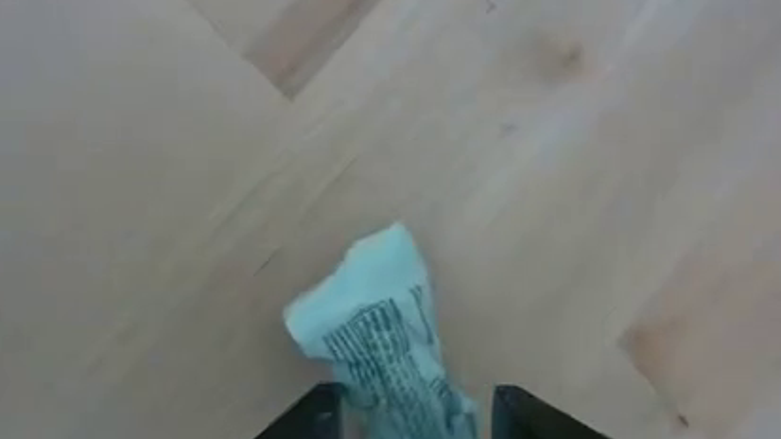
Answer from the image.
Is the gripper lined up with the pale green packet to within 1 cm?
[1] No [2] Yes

1

